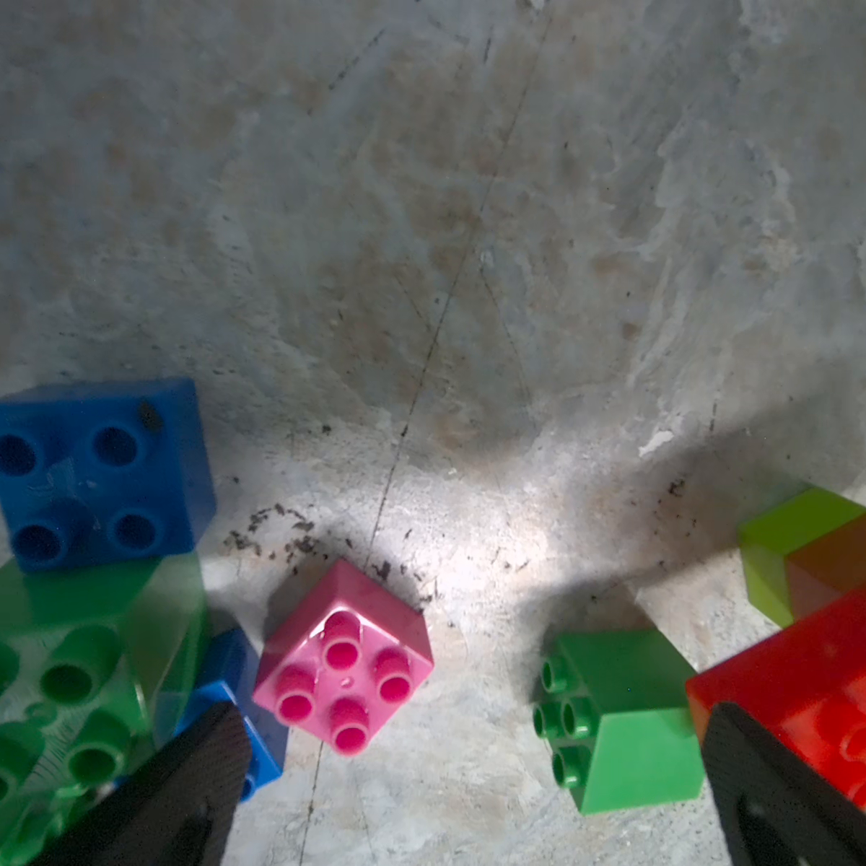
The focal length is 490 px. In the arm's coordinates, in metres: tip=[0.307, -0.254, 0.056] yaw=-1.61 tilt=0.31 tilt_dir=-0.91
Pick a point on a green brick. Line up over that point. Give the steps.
Green brick: at (618, 720)
Spot straight below the gripper: (433, 575)
Error right in the picture ≈ 0.044 m
Error up in the picture ≈ -0.028 m
Picture right, in the arm's axes = (cos(yaw), sin(yaw)) = (cos(-1.61), sin(-1.61)) = (-0.039, -0.999)
Picture up, in the arm's axes = (-sin(yaw), cos(yaw)) = (0.999, -0.039)
Move = error right × picture right + error up × picture up = 0.044 × (-0.039, -0.999) + (-0.028) × (0.999, -0.039) = (-0.030, -0.043) m
New position = tip + move = (0.307, -0.254) + (-0.030, -0.043) = (0.277, -0.297) m
Distance to move = √((-0.030)² + (-0.043)²) = 0.052 m
Lined up before moving (within 0.02 m)? 0.052 ≥ 0.02, so no
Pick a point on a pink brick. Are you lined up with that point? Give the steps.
Pink brick: at (343, 664)
Spot straight below the gripper: (433, 575)
Error right in the picture ≈ -0.026 m
Error up in the picture ≈ -0.006 m
Picture right, in the arm's axes = (cos(yaw), sin(yaw)) = (cos(-1.61), sin(-1.61)) = (-0.039, -0.999)
Picture up, in the arm's axes = (-sin(yaw), cos(yaw)) = (0.999, -0.039)
Move = error right × picture right + error up × picture up = -0.026 × (-0.039, -0.999) + (-0.006) × (0.999, -0.039) = (-0.005, 0.026) m
New position = tip + move = (0.307, -0.254) + (-0.005, 0.026) = (0.302, -0.228) m
Distance to move = √((-0.005)² + 0.026²) = 0.026 m
Lined up (within 0.02 m)? 0.026 ≥ 0.02, so no
